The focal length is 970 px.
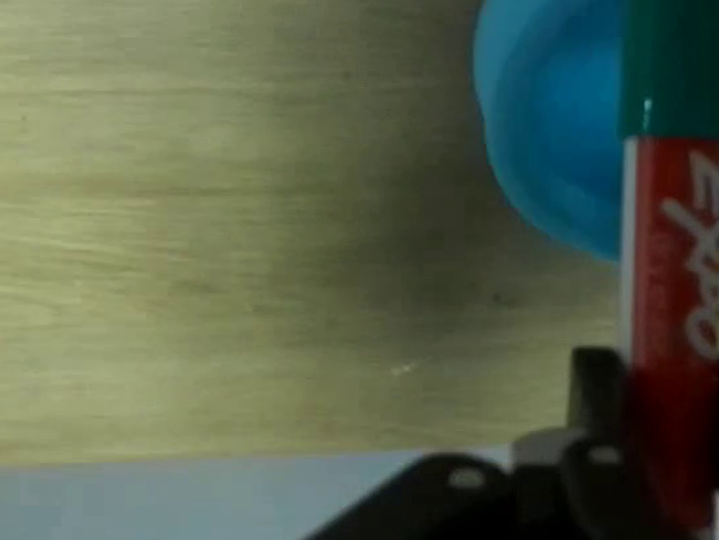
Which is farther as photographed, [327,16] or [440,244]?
[440,244]

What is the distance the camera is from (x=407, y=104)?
0.338m

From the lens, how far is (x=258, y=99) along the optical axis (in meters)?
0.335

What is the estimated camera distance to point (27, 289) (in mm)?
381

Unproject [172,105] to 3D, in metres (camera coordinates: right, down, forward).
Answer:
(-0.061, -0.054, 0.336)

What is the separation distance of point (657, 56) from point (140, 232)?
0.815 ft

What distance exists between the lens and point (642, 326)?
0.152 m

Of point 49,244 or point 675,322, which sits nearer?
point 675,322

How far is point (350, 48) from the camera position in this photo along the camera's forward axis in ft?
1.068

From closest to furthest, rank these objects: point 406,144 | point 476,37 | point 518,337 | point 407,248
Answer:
point 476,37
point 406,144
point 407,248
point 518,337

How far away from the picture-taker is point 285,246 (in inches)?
14.64

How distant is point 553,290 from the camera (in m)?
0.389

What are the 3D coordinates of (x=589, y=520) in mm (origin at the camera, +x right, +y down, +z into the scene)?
(25, 28, 104)

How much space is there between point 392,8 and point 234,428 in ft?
0.657

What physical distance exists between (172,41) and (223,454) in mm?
193

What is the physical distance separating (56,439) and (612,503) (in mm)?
358

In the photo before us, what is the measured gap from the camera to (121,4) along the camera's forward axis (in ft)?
1.036

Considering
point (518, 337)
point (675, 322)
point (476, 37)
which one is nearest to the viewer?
point (675, 322)

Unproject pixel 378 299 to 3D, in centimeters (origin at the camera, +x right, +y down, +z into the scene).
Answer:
(0.8, 1.2, 38.9)

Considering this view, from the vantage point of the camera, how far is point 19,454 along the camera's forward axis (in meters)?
0.435

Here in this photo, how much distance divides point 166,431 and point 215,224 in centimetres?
11.2

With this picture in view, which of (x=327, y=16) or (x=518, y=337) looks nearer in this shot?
(x=327, y=16)

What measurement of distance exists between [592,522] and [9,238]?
306 mm
